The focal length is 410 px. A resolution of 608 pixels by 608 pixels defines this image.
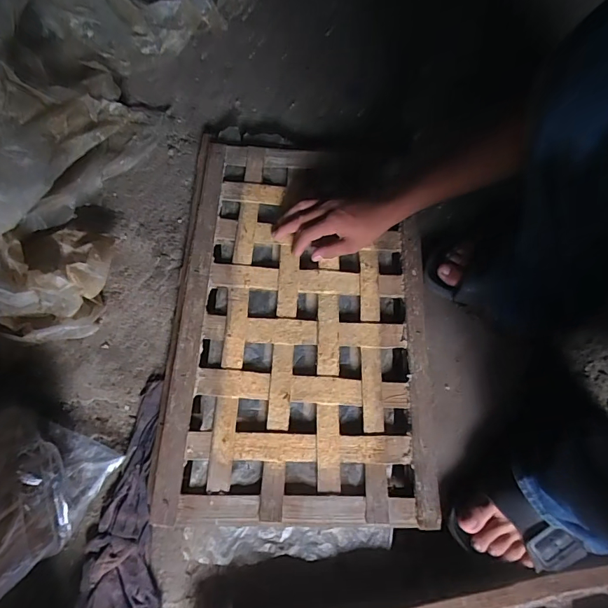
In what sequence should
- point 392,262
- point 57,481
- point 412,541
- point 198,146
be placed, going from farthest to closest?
point 198,146 → point 392,262 → point 412,541 → point 57,481

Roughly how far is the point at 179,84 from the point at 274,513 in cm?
67.7

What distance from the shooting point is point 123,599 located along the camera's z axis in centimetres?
45.4

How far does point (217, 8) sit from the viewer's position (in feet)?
2.372

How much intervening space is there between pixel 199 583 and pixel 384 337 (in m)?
0.371

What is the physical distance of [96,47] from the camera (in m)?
0.628

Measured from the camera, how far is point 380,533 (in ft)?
1.626

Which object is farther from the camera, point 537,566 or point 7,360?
point 7,360

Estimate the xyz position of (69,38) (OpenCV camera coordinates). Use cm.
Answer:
(-34.7, -39.4, 61.1)

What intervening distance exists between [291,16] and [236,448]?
29.95 inches

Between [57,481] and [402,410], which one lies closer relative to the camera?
[57,481]

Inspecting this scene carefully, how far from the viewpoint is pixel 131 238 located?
24.09 inches

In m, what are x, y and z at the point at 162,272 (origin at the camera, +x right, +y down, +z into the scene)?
(-0.203, -0.046, 0.592)

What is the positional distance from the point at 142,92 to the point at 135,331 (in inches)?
15.79

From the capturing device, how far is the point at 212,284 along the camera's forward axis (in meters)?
0.575

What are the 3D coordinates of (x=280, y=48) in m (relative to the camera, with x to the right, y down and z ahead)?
(-0.044, -0.474, 0.766)

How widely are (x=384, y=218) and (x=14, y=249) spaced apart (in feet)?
1.484

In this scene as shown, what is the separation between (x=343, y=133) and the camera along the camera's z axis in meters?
0.734

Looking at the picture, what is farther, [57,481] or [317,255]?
[317,255]

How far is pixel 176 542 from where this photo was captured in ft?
1.606

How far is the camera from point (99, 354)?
1.783 feet

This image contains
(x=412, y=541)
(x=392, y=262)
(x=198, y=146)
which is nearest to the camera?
(x=412, y=541)

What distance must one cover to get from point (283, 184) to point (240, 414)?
0.349 metres
